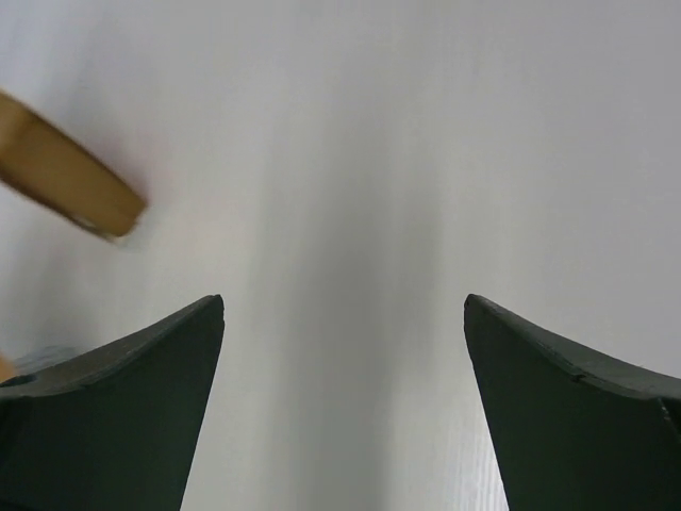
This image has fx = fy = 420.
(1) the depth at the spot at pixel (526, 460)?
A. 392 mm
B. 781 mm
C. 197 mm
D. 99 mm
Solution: D
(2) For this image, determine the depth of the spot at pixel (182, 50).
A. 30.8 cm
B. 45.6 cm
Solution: B
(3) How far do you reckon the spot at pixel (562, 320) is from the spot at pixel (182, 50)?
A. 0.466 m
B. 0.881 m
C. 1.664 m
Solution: A
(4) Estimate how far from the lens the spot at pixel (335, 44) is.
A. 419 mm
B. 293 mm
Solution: A
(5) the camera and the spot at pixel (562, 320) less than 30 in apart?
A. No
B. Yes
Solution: B
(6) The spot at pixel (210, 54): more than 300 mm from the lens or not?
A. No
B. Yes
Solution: B
